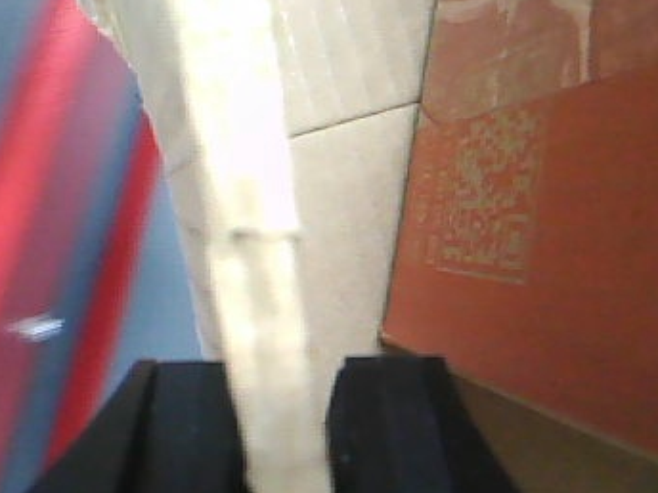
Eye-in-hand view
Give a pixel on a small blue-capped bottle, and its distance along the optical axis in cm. Not in view
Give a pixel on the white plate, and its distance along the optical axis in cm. Not in this picture
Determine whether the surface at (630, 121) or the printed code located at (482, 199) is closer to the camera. surface at (630, 121)
